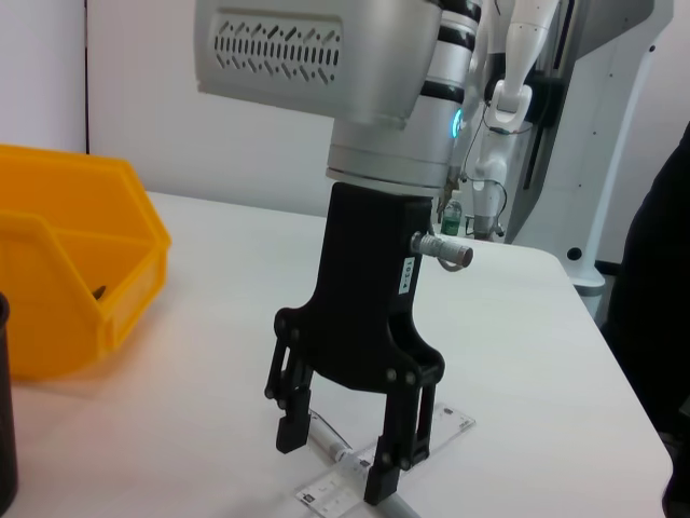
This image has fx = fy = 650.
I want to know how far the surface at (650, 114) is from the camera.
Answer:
2.58 m
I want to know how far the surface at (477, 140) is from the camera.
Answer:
1.87 m
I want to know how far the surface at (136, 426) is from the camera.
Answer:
0.40 m
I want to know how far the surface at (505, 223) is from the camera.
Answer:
2.06 m
